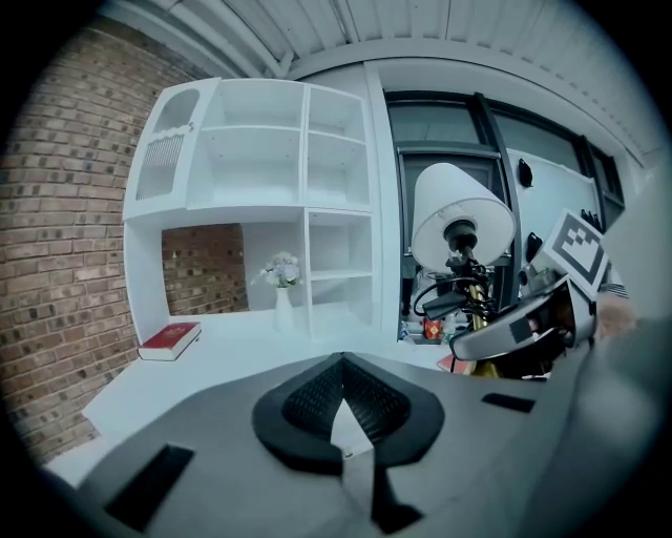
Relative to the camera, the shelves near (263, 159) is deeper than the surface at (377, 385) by 57.0 centimetres.
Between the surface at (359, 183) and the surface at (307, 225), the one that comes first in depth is the surface at (307, 225).
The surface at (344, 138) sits 54.7 centimetres from the camera.
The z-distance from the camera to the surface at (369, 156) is 58.8 centimetres.
